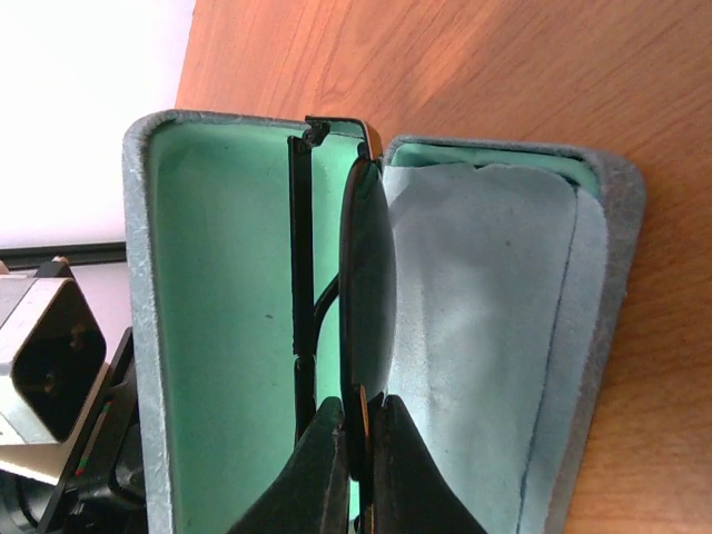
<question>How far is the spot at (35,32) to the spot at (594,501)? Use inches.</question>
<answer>~19.2 inches</answer>
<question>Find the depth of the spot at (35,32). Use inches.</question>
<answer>~14.3 inches</answer>
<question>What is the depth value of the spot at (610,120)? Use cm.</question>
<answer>~8.7 centimetres</answer>
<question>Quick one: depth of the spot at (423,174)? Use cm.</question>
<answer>~11.7 centimetres</answer>
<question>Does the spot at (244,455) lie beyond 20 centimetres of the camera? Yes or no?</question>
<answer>no</answer>
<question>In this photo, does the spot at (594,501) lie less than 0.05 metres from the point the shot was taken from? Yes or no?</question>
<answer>no</answer>
